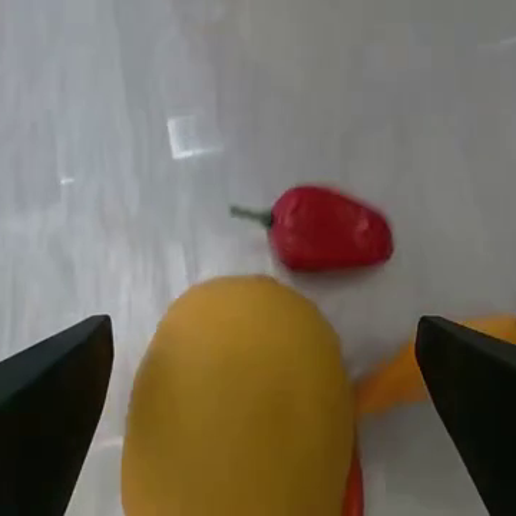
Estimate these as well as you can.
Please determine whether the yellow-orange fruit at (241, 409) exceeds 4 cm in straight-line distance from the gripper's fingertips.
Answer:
No.
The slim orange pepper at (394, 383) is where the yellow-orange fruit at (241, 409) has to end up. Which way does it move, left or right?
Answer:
Right.
